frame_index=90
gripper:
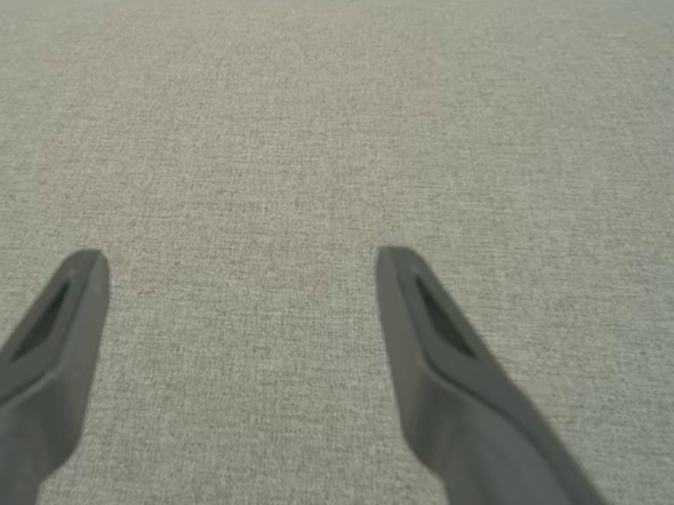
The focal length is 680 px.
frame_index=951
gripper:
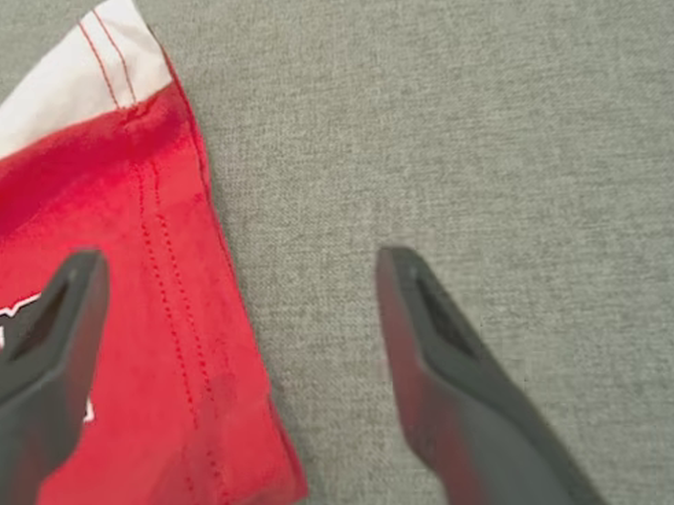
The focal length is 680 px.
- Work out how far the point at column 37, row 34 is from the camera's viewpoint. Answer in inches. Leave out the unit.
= 9.5
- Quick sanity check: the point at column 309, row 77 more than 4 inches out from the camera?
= Yes
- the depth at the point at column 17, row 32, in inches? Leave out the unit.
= 9.6
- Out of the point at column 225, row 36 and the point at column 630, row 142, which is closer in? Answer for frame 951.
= point at column 630, row 142
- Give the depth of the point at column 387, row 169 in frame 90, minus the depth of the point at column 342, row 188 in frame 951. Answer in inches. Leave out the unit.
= 4.4
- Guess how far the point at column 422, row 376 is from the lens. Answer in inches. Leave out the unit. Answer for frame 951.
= 3.5
